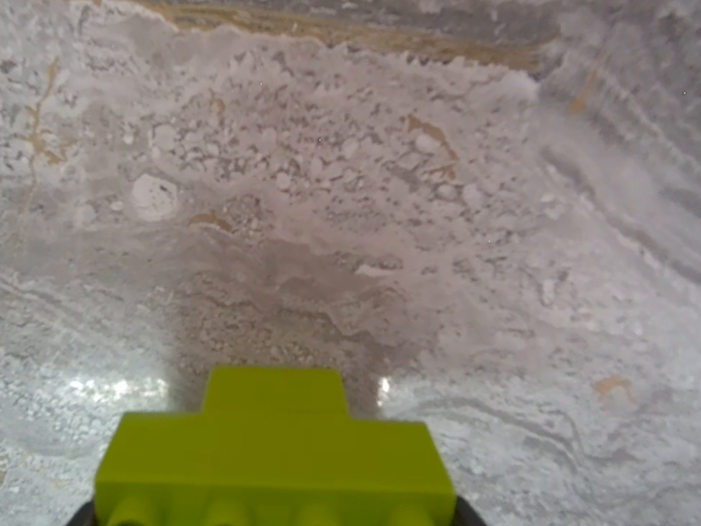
1. The point at (139, 105) from the point at (611, 275), distance?
A: 0.11 meters
B: 0.23 meters
A
2. Give me the depth of the point at (673, 38).
A: 0.06 meters
B: 0.11 meters
C: 0.03 meters
D: 0.01 meters
B
3. Which of the point at (281, 264) and the point at (562, 397) is at the front, depth-wise?
A: the point at (562, 397)
B: the point at (281, 264)
B
4. What distance separates the point at (611, 275) from the camera?
A: 0.08 meters
B: 0.13 meters
B
5. What depth does the camera see the point at (468, 111) at?
A: 0.04 meters
B: 0.05 meters
C: 0.08 meters
D: 0.11 meters
D
6. The point at (647, 361) — depth?
A: 0.09 meters
B: 0.06 meters
C: 0.14 meters
C
7. Distance of the point at (139, 105) from the lens?
A: 0.10 meters
B: 0.06 meters
A
